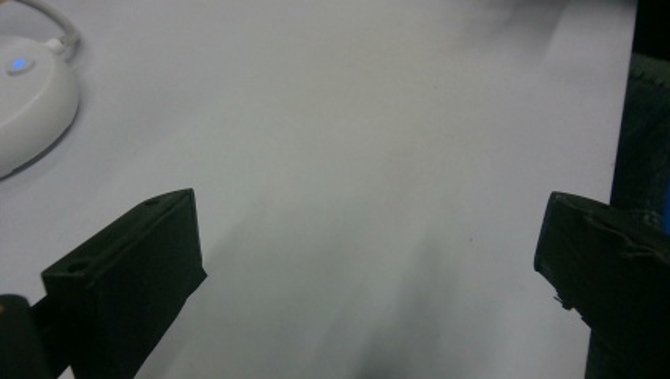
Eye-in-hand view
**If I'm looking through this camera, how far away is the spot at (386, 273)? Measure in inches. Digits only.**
6.6

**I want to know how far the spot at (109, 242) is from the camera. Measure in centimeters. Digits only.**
6.5

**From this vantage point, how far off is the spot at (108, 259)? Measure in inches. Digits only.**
2.4

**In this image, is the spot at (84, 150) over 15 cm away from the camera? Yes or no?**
yes

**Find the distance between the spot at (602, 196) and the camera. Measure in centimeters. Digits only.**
19.2

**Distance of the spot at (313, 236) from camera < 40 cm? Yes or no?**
yes

